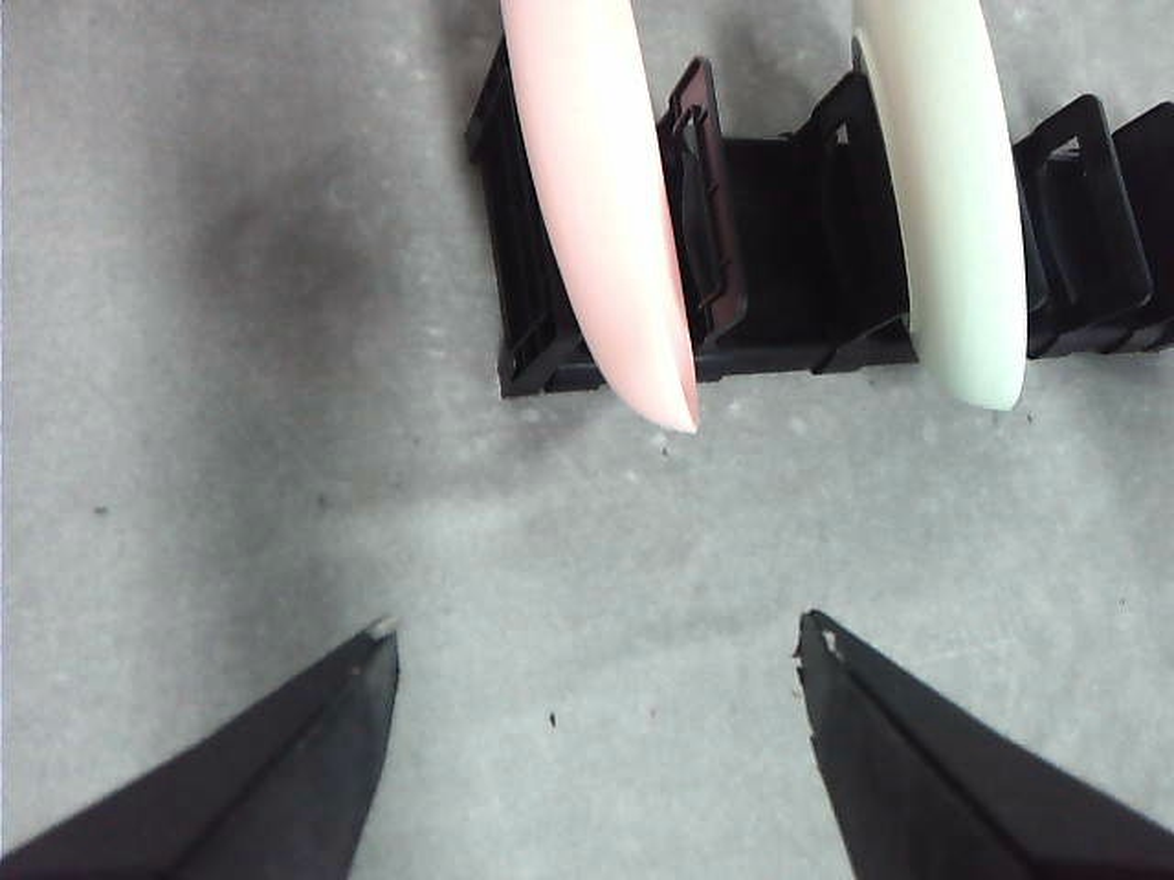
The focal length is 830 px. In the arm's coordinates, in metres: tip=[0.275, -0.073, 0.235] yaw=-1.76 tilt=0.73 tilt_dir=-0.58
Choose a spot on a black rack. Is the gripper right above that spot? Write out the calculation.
Black rack: at (784, 220)
Where the gripper would land: (426, 684)
Offset right in the picture ≈ 0.159 m
Offset up in the picture ≈ 0.218 m
Picture right, in the arm's axes = (cos(yaw), sin(yaw)) = (cos(-1.76), sin(-1.76)) = (-0.188, -0.982)
Picture up, in the arm's axes = (-sin(yaw), cos(yaw)) = (0.982, -0.188)
Move = offset right × picture right + offset up × picture up = 0.159 × (-0.188, -0.982) + 0.218 × (0.982, -0.188) = (0.184, -0.197) m
Goal = tip + move = (0.275, -0.073) + (0.184, -0.197) = (0.459, -0.270) m
Distance to move = √(0.184² + (-0.197)²) = 0.270 m
Lined up (within 0.02 m)? 0.270 ≥ 0.02, so no
